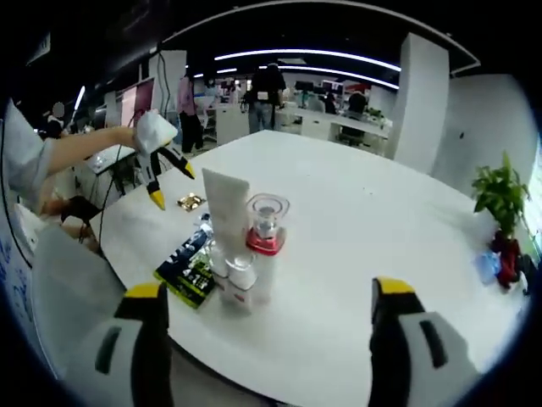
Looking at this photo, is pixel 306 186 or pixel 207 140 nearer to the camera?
pixel 306 186

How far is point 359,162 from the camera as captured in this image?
2.512 ft

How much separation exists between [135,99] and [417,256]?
3.506 feet

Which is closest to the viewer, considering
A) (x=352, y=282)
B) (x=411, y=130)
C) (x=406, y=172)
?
(x=352, y=282)

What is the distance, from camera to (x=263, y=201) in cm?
17.2

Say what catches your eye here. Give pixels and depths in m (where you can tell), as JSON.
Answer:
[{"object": "short white bottle", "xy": [239, 287], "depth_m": 0.180}, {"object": "potted plant", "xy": [498, 192]}, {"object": "white round table", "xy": [373, 211], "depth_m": 0.440}, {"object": "tall white tube", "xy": [225, 206], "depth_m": 0.180}]

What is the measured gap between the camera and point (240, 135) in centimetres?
278.9

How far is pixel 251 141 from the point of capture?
0.913m

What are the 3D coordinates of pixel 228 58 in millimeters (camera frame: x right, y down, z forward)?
(-1235, -4278, 3916)

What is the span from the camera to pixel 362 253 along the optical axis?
31.9 cm

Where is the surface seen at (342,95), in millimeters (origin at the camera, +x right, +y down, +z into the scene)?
(1853, -2733, 3667)

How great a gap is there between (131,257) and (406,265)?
578mm

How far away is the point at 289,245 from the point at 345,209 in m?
0.206

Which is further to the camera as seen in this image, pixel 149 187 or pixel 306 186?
pixel 306 186

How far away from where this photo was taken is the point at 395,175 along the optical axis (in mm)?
684

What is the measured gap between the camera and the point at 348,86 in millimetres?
3872

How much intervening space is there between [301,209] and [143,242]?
0.380m

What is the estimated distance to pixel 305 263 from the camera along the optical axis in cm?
30.2
